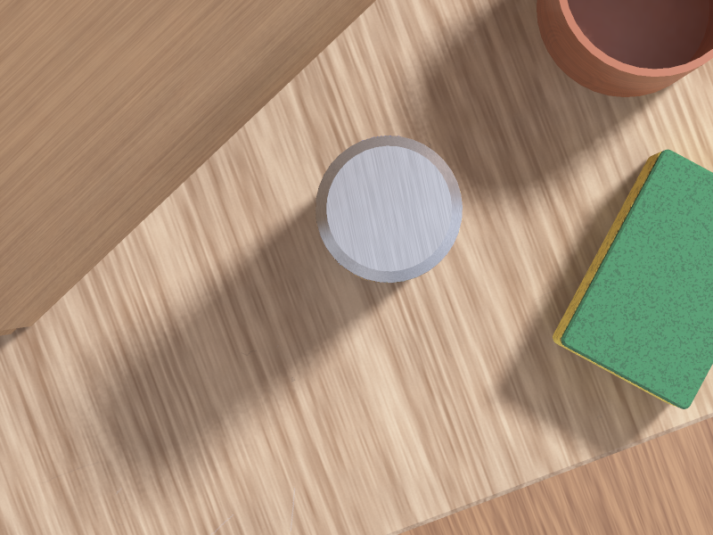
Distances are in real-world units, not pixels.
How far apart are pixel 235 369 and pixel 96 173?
0.219 meters

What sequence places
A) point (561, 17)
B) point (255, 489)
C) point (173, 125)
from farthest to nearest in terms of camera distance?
point (255, 489) > point (561, 17) > point (173, 125)

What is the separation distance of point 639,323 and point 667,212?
0.047 meters

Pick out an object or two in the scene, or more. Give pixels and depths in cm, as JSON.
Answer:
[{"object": "can", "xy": [389, 209], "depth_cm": 66.4}]

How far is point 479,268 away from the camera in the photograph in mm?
798

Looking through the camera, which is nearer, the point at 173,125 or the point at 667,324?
the point at 173,125

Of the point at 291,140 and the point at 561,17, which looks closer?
the point at 561,17

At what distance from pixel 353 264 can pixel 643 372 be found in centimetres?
15.7

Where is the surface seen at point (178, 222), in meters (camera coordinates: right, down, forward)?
(-0.077, -0.019, 0.798)

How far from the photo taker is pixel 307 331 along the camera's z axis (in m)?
0.798

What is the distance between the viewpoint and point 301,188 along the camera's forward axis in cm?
79.8

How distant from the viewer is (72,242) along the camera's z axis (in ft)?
2.236

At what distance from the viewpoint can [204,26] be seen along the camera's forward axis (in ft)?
1.728

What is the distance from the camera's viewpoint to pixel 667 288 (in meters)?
0.759

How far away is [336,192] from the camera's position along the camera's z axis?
66.4 cm

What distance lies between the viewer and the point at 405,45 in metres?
0.799

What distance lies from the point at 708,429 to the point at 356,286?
0.765 meters

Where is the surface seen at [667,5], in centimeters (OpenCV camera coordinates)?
(13.3, -11.2, 79.5)
